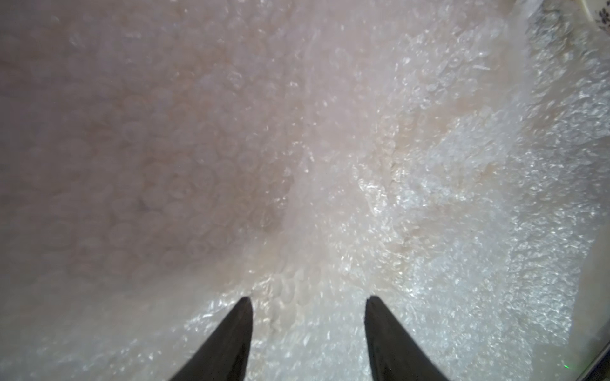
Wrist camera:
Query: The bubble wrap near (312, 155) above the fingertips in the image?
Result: Yes.
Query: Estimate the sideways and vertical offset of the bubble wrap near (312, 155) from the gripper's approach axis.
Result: Right: 0.3 centimeters / up: 4.9 centimeters.
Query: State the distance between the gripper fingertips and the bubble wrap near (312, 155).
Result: 7.3 centimeters.
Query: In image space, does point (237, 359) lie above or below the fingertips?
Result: Below.
